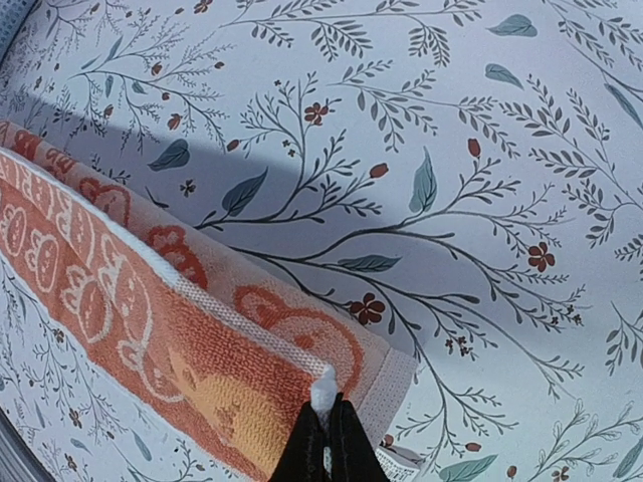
| the point at [299, 137] depth (centimetres) | 17.8 |
| the point at [95, 461] / the point at [160, 168] distance (centimetres) | 25.1 |
| est. distance the point at [299, 137] to the point at [367, 324] (centimetres) | 10.3 |
| the point at [512, 333] distance from the point at [310, 270] (centimetres) | 10.6 |
| the point at [204, 251] camera depth (centimetres) | 17.7 |
